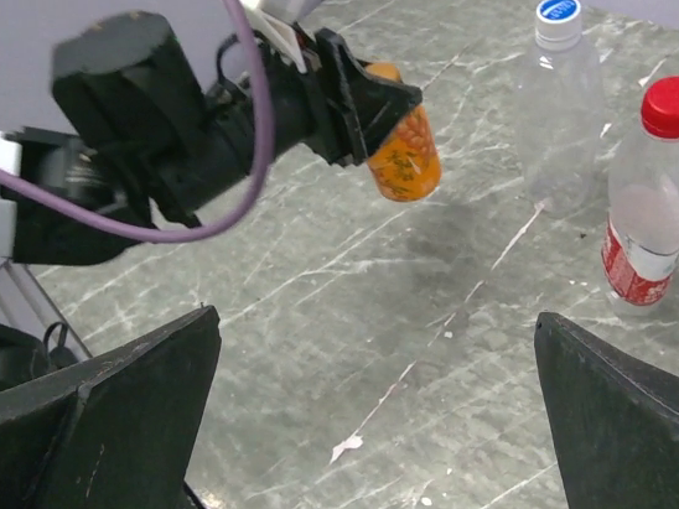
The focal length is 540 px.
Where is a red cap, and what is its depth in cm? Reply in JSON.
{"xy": [675, 95], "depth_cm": 28.6}
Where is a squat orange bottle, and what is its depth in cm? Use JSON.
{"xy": [405, 162], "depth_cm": 44.9}
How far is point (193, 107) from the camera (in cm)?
31.1
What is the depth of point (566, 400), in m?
0.12
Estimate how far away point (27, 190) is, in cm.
29.1
